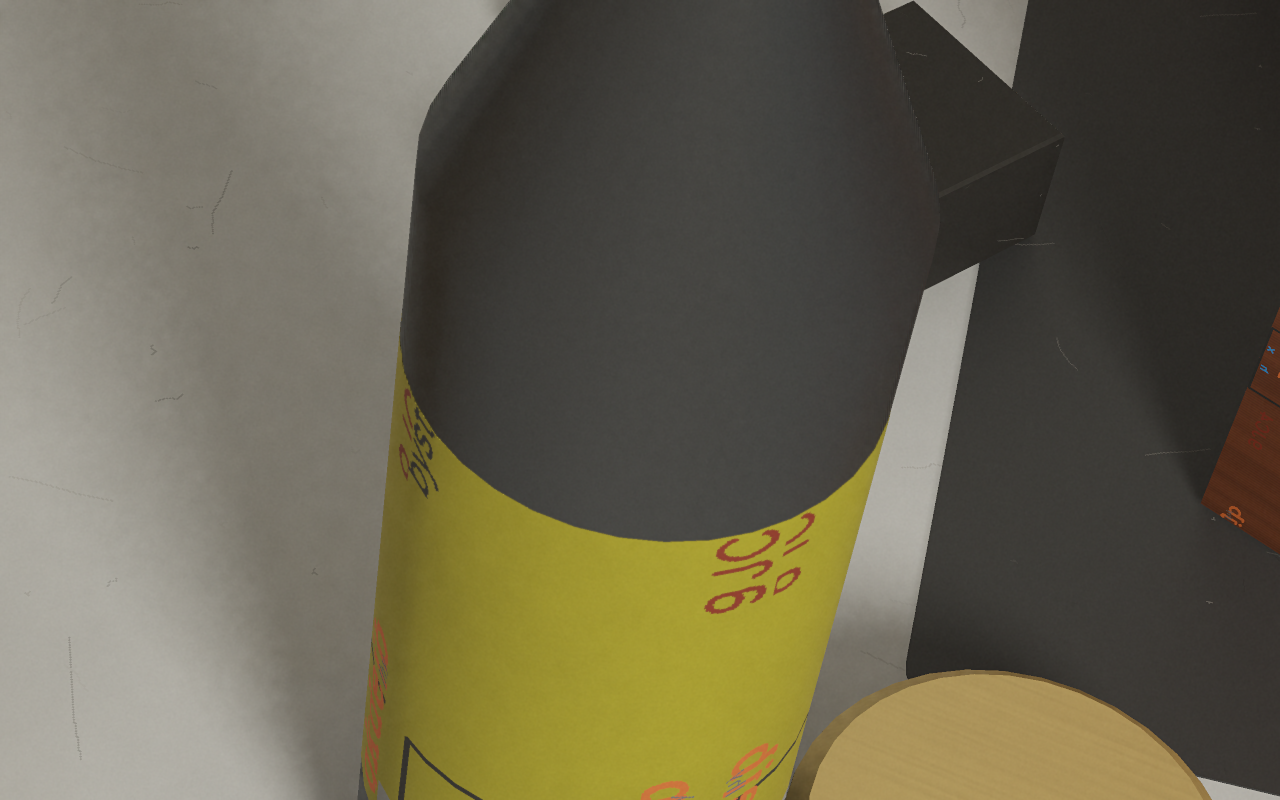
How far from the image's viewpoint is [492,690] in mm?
480

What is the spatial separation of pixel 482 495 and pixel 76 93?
0.947ft

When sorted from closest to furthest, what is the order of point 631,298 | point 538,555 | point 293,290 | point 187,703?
point 631,298, point 538,555, point 187,703, point 293,290

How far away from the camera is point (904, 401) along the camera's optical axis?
673 millimetres

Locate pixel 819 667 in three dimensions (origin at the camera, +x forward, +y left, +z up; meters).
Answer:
(0.509, -0.030, -0.044)

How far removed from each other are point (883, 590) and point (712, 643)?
17.5 cm

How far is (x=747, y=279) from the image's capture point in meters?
0.413

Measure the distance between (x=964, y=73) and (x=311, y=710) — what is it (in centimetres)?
21.5

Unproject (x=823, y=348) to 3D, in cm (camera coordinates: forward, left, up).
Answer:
(42.2, -2.5, 0.7)

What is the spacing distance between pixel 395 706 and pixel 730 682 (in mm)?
63

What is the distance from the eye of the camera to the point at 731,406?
42.3 centimetres

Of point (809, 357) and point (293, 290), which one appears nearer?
point (809, 357)

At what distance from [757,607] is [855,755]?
0.109 meters

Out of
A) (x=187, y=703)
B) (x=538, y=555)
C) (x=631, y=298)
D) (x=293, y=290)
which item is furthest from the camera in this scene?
(x=293, y=290)

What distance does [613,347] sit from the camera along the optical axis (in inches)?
16.39

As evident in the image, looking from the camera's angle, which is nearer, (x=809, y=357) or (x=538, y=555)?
(x=809, y=357)

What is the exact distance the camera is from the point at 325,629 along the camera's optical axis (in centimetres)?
61.3

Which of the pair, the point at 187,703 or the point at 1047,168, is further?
the point at 1047,168

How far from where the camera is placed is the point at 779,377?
42.2 cm

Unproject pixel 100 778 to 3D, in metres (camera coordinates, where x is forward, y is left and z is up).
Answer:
(0.584, 0.102, -0.072)

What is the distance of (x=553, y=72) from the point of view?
0.409 metres

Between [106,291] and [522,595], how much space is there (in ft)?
0.768

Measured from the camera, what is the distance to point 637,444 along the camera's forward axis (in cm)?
42.8
